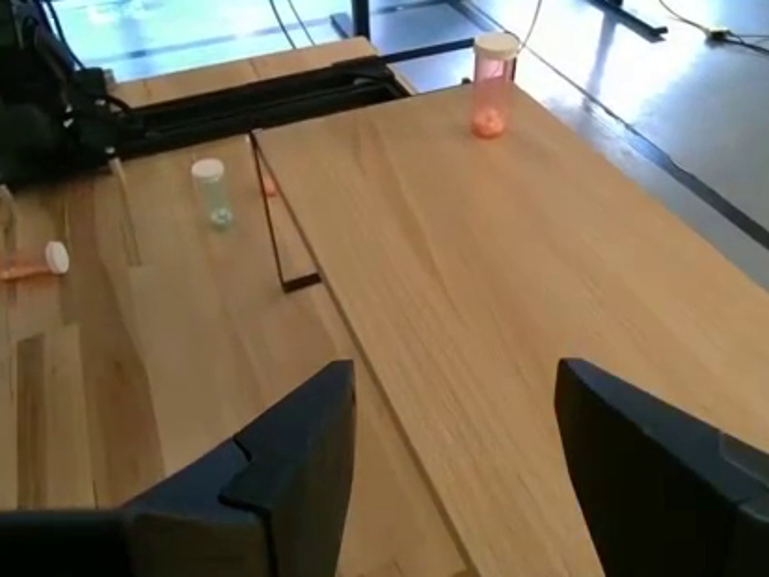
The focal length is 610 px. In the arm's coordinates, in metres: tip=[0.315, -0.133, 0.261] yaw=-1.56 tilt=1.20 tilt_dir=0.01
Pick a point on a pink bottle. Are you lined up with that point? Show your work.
Pink bottle: at (498, 45)
Where the gripper would land, going straight down: below the picture
Gap right in the picture ≈ 0.041 m
Gap up in the picture ≈ 0.296 m
Picture right, in the arm's axes = (cos(yaw), sin(yaw)) = (cos(-1.56), sin(-1.56)) = (0.011, -1.000)
Picture up, in the arm's axes = (-sin(yaw), cos(yaw)) = (1.000, 0.011)
Move = gap right × picture right + gap up × picture up = 0.041 × (0.011, -1.000) + 0.296 × (1.000, 0.011) = (0.296, -0.038) m
Goal = tip + move = (0.315, -0.133) + (0.296, -0.038) = (0.611, -0.171) m
Distance to move = √(0.296² + (-0.038)²) = 0.298 m
Lined up (within 0.02 m)? 0.298 ≥ 0.02, so no
